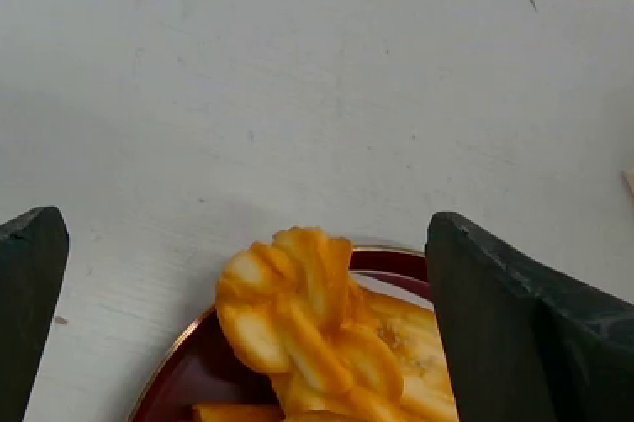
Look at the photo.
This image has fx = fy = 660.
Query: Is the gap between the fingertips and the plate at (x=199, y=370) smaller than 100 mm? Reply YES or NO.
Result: NO
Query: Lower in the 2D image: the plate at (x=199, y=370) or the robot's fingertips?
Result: the plate at (x=199, y=370)
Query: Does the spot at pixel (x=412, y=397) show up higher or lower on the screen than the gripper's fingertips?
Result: lower
